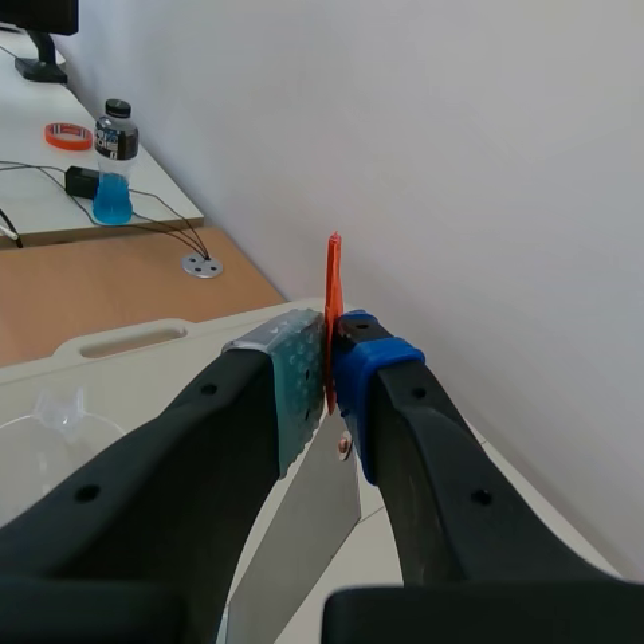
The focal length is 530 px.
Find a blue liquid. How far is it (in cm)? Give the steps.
Pixel: (112, 204)
Edges: (112, 175), (112, 224)
Apparent size = 224 - 175 = 49 px
Physical size: about 9.1 cm
Distance = focal length * physical size / apparent size = 530 * 9.1 / 49 = 98.4 cm
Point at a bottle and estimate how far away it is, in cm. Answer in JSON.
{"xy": [114, 128], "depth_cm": 87.7}
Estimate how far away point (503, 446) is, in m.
0.723
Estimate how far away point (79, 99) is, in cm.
141.0
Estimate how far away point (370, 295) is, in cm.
84.4
